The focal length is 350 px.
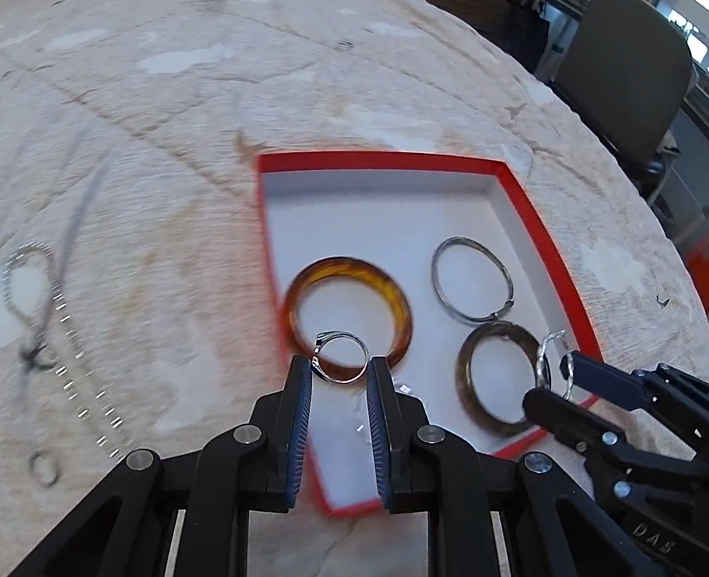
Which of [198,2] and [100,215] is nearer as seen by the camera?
[100,215]

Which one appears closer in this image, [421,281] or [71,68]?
[421,281]

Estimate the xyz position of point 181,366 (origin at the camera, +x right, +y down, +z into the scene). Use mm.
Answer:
(-89, 41, 165)

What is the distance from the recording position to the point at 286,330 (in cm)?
18.6

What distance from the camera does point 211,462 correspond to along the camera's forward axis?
0.066 meters

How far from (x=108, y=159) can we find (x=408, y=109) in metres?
0.289

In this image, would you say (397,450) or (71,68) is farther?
(71,68)

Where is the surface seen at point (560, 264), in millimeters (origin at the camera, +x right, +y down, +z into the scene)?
(154, -17, 230)

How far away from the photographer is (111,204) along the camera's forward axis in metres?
0.199

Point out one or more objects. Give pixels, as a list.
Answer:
- silver chain (39,298)
- chair (621,75)
- small silver ring (339,358)

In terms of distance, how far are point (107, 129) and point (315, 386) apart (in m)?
0.283

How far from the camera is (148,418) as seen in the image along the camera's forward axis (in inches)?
5.83

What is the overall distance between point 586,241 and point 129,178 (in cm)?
40.5

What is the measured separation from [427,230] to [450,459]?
20.4cm

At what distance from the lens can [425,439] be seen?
77 millimetres

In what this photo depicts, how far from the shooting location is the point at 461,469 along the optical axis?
6.7cm

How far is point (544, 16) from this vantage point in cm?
108.7

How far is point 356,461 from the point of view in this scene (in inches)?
6.70
